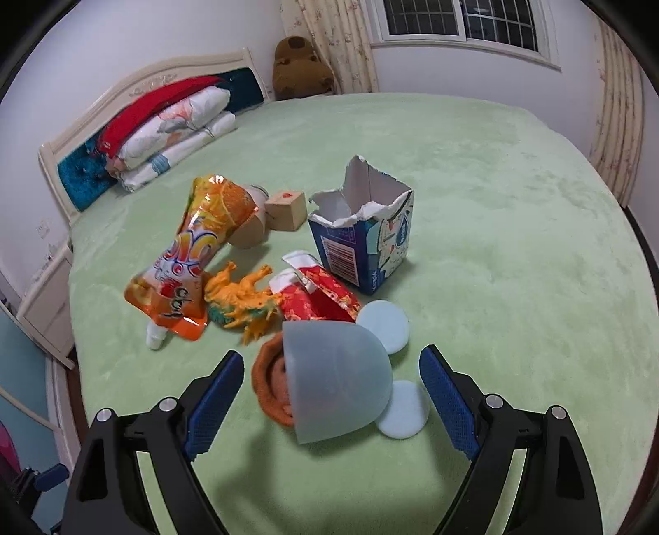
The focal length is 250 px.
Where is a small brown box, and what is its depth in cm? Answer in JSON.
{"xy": [287, 207], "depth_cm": 25.5}
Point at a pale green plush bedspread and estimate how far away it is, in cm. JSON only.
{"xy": [525, 277], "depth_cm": 16.4}
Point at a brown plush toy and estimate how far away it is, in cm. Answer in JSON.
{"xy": [300, 75], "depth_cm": 155.8}
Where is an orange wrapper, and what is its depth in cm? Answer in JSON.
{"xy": [168, 292], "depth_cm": 17.3}
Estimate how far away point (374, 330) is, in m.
0.135
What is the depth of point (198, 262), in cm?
17.8
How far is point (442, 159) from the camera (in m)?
0.345
